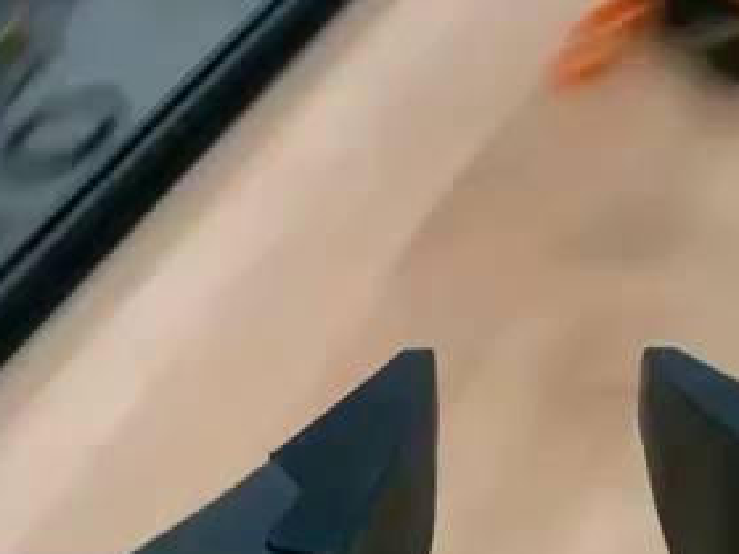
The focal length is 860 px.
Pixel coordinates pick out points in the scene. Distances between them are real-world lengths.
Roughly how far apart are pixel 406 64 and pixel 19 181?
1817 millimetres

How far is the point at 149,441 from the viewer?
0.27 meters

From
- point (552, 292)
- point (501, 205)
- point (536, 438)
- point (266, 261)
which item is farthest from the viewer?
point (266, 261)

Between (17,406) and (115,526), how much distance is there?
70 mm

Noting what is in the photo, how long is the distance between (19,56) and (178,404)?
2373 millimetres

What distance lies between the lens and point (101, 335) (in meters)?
0.31

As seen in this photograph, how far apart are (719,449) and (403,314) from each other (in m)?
0.19

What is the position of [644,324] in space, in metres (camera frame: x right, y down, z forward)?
(0.075, 0.013, 0.229)

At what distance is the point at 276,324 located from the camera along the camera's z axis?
0.914ft

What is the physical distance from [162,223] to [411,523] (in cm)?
26.5

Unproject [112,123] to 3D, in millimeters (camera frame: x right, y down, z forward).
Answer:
(-574, -349, 2002)

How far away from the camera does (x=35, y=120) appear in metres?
2.13

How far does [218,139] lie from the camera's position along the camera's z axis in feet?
1.17

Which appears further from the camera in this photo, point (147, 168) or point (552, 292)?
point (147, 168)

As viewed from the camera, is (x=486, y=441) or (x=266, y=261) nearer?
(x=486, y=441)

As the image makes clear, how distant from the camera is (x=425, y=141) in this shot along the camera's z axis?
31.0 cm

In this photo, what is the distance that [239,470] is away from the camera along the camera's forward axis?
24.8 cm

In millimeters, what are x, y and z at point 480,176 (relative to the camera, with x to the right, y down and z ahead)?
(38, -34, 289)

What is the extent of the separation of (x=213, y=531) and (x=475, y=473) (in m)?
0.16

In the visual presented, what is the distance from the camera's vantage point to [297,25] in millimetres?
379

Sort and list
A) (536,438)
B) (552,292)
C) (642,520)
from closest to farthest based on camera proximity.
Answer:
1. (642,520)
2. (536,438)
3. (552,292)

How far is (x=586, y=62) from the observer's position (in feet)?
0.99

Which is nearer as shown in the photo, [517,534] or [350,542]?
[350,542]
